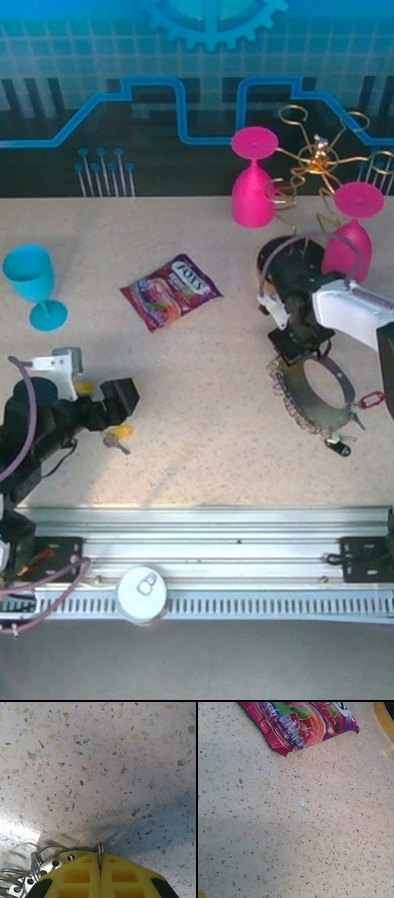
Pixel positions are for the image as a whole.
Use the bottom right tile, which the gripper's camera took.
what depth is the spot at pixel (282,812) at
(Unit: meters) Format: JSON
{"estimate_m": 0.242}

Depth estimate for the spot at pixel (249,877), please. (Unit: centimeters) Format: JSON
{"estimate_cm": 19.6}

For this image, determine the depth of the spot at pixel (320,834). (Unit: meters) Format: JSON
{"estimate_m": 0.249}

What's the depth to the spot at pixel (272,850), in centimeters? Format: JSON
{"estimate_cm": 21.6}

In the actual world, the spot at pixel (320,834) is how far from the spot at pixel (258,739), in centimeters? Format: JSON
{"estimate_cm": 12.0}

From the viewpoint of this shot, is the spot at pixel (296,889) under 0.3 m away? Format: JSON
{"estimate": true}

